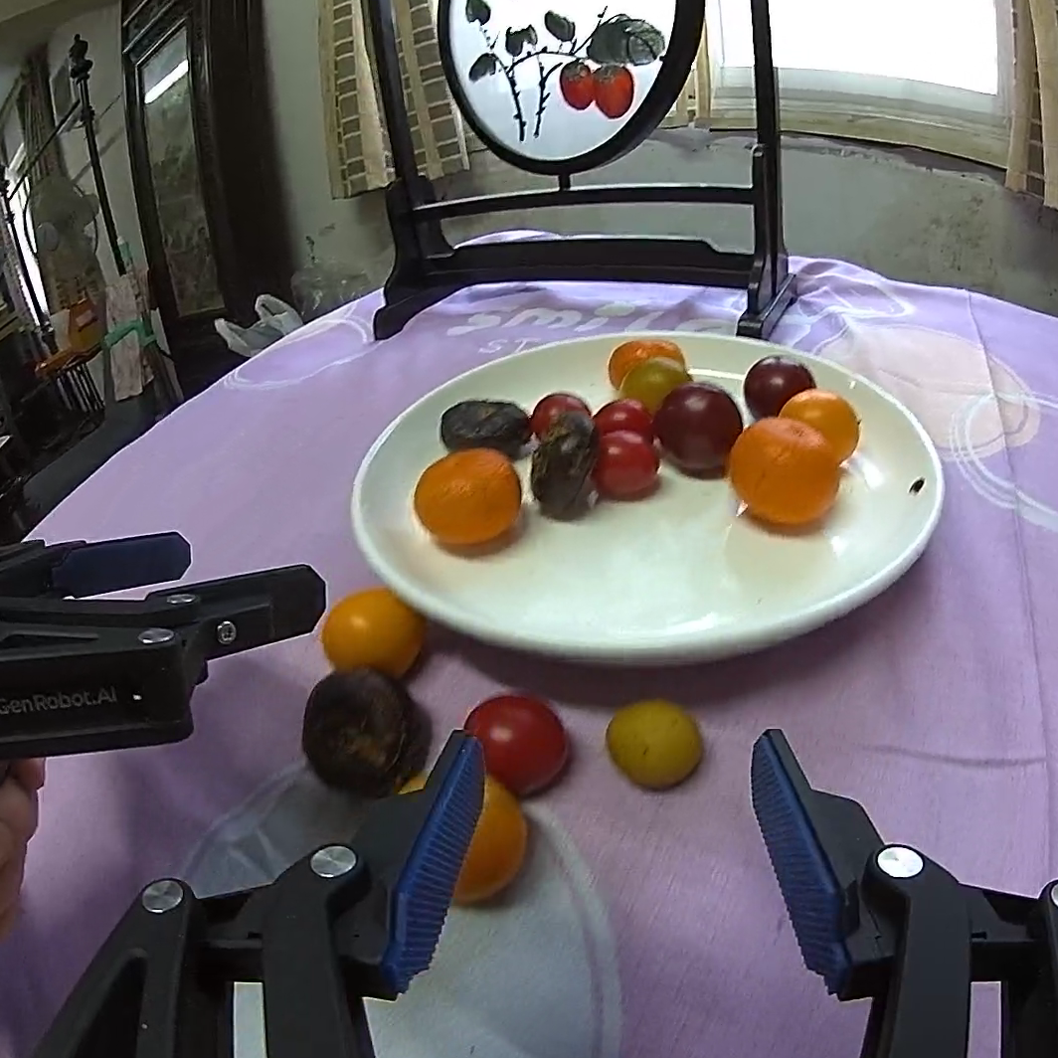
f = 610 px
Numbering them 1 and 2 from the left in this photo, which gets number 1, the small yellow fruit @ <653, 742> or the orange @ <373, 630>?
the orange
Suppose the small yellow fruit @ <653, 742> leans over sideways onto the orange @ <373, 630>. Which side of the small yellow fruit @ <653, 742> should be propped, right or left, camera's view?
left
